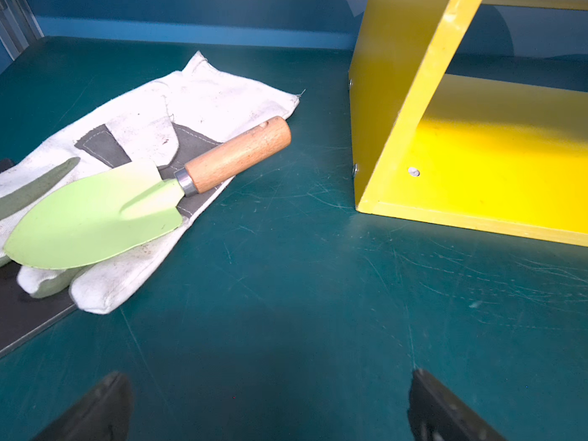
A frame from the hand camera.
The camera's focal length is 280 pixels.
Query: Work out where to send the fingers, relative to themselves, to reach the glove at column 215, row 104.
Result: Left 53 mm; up 55 mm; forward 225 mm
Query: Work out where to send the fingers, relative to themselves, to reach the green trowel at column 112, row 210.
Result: Left 103 mm; up 8 mm; forward 103 mm
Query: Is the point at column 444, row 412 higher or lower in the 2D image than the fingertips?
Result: Lower
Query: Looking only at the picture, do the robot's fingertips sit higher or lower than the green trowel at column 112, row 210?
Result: Lower
